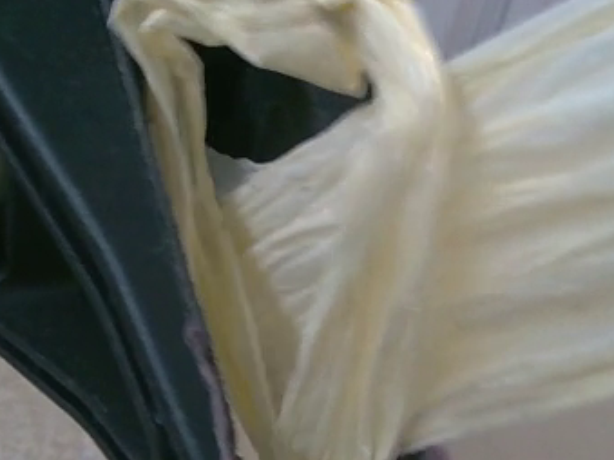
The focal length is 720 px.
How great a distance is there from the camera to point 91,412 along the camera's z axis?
0.108m

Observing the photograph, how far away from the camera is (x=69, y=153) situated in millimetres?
91

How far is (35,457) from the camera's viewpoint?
1.236 ft

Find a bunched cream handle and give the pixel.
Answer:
(334,277)

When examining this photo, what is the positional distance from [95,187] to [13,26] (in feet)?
0.083

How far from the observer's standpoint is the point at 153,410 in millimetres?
91

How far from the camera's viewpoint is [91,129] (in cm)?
9.4

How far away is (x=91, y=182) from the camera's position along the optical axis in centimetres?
9.0

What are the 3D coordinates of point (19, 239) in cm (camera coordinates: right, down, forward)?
(-4.7, 0.2, 11.8)

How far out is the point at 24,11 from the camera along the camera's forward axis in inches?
3.85

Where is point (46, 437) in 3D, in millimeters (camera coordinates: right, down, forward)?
(-145, 115, 387)

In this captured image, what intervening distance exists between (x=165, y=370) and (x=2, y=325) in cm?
4.8

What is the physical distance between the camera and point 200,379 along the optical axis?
86 mm
